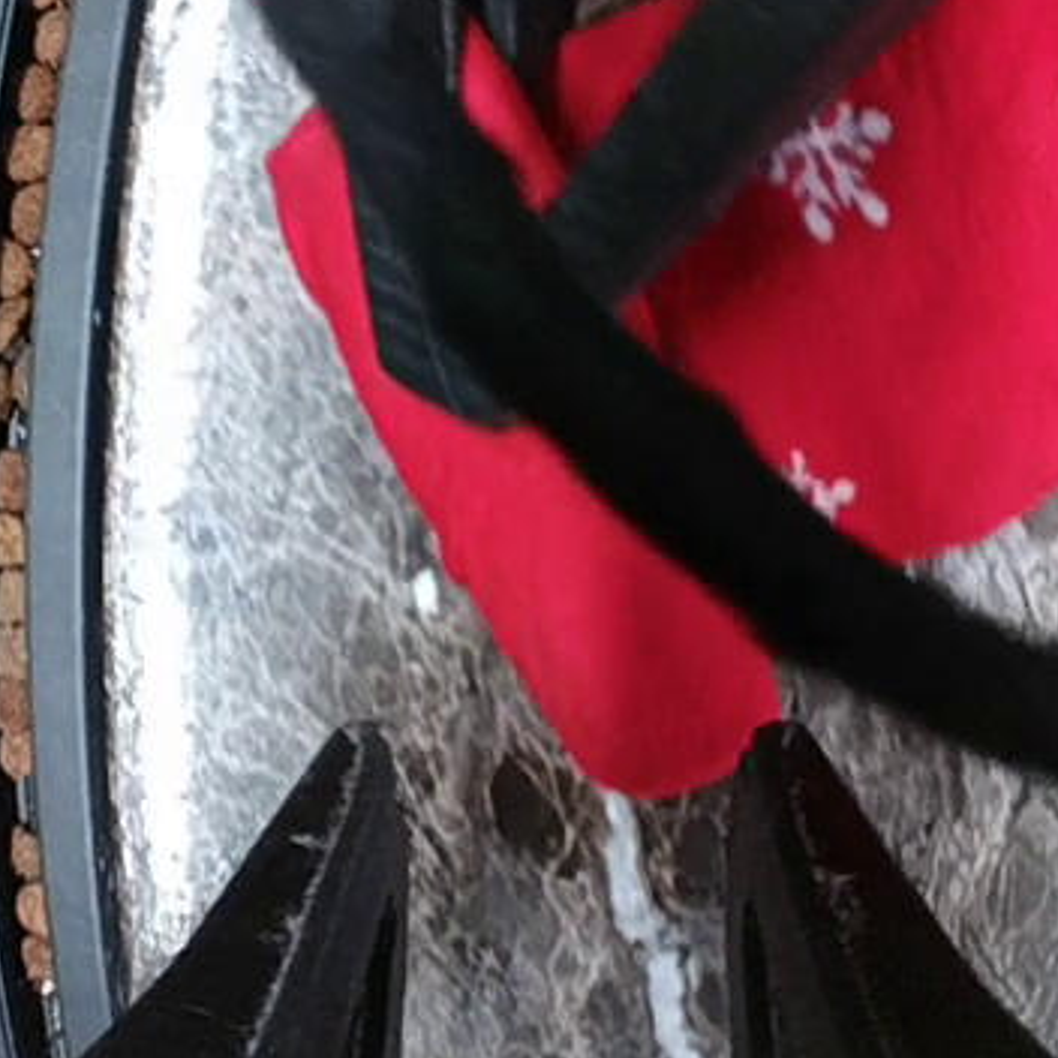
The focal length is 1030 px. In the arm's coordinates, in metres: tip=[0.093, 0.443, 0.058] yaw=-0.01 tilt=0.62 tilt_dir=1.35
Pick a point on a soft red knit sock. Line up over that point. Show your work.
Soft red knit sock: pixel (1014, 262)
Where the gripper would land: (529, 682)
Error right in the image ≈ 0.062 m
Error up in the image ≈ 0.051 m
Image right, in the arm's axes = (cos(yaw), sin(yaw)) = (cos(-0.01), sin(-0.01)) = (1.000, -0.010)
Image up, in the arm's axes = (-sin(yaw), cos(yaw)) = (0.010, 1.000)
Move = error right × image right + error up × image up = 0.062 × (1.000, -0.010) + 0.051 × (0.010, 1.000) = (0.063, 0.050) m
Goal = tip + move = (0.093, 0.443) + (0.063, 0.050) = (0.156, 0.493) m
Distance to move = √(0.063² + 0.050²) = 0.080 m
Lined up before the move (within 0.02 m)? 0.080 ≥ 0.02, so no
